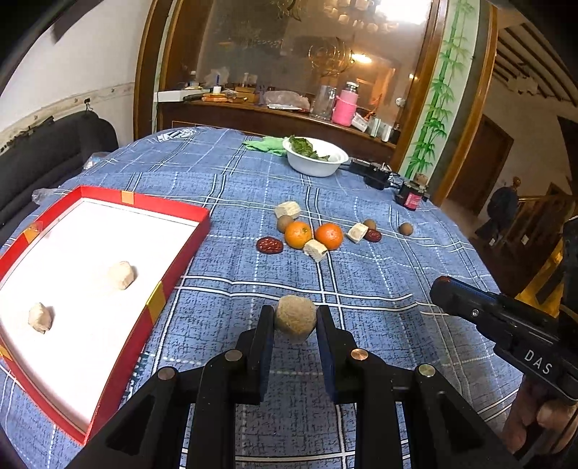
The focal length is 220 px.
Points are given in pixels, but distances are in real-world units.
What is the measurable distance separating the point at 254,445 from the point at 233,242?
0.683 feet

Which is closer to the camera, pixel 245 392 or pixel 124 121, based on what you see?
pixel 245 392

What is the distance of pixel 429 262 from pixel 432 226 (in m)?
0.143

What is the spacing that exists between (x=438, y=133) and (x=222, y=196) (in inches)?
38.71

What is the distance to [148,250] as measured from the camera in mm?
208

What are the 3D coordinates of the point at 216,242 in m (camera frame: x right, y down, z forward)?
(-0.086, -0.016, 0.249)

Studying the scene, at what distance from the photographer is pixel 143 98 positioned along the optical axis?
87.8 cm

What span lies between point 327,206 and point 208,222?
20.4 cm

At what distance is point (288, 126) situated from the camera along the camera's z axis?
0.762 metres

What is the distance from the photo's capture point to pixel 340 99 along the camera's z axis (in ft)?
2.194

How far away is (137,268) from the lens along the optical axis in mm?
186

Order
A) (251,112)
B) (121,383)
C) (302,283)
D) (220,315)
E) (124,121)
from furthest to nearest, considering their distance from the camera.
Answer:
(124,121) > (251,112) > (302,283) > (220,315) > (121,383)

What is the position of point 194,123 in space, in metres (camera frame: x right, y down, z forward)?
(-0.462, -0.638, 0.856)

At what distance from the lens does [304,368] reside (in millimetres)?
160

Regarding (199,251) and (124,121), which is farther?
(124,121)

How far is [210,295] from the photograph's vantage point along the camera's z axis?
0.628 feet

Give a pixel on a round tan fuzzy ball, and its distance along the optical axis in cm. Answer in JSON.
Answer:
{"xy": [296, 316], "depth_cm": 11.0}

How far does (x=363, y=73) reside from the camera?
68.9 centimetres
